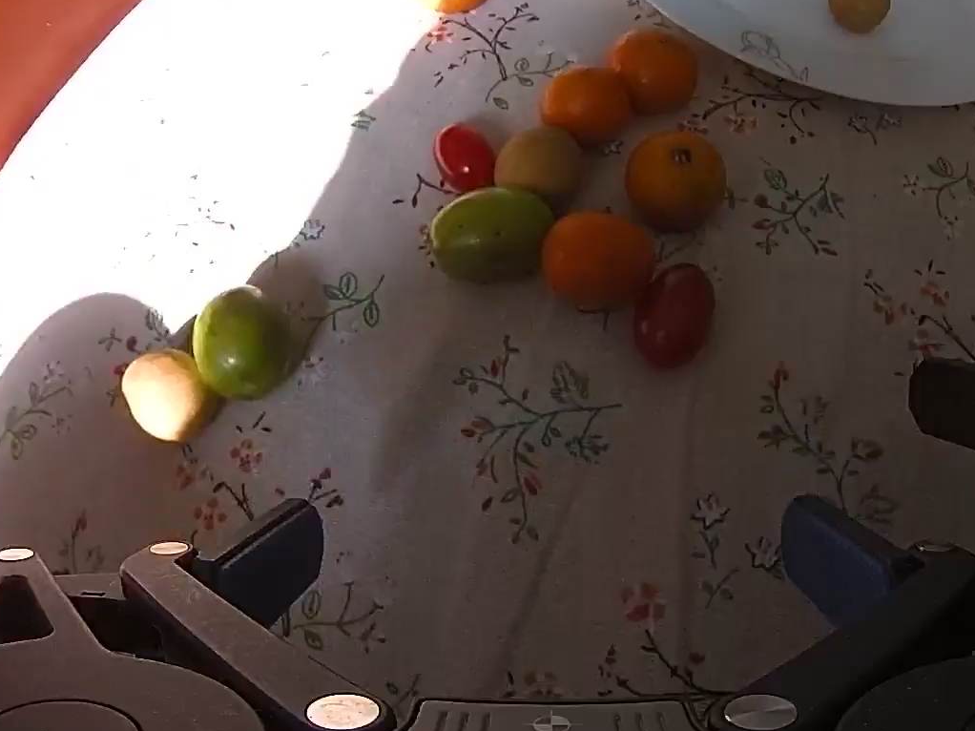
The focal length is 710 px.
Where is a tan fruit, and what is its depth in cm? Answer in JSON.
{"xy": [168, 399], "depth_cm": 17.8}
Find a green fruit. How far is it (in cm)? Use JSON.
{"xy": [486, 236], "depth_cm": 19.5}
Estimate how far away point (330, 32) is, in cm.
27.5
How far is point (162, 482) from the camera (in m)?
0.185
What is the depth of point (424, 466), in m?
0.186
